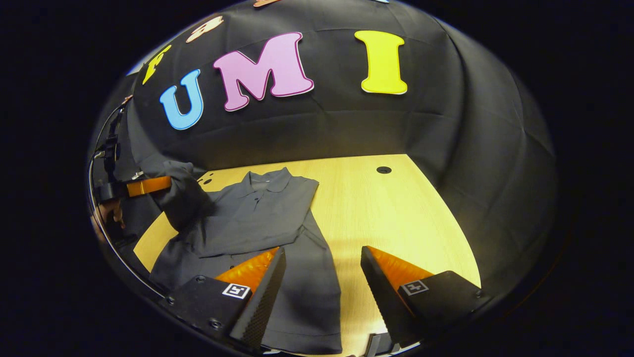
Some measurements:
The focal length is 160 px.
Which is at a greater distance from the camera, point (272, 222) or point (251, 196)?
point (251, 196)
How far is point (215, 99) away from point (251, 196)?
49.4 cm
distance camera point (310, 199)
43.0 cm
